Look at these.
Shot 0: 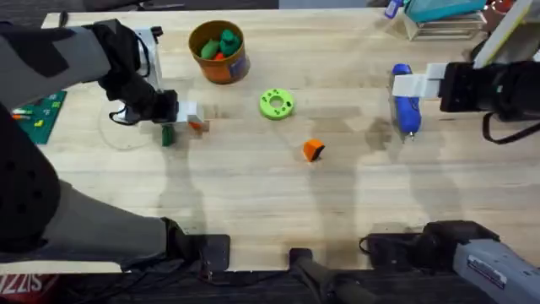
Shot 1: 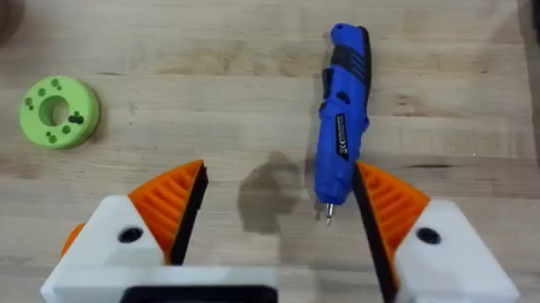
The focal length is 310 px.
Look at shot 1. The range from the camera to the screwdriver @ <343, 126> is 32.8 centimetres.
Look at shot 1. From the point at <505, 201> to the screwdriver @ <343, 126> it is 21.0 centimetres.
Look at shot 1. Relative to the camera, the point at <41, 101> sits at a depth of 37.3 centimetres.
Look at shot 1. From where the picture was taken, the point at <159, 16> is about 39.8 centimetres away.
